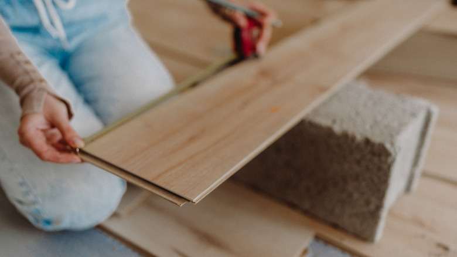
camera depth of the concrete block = 1.00 meters
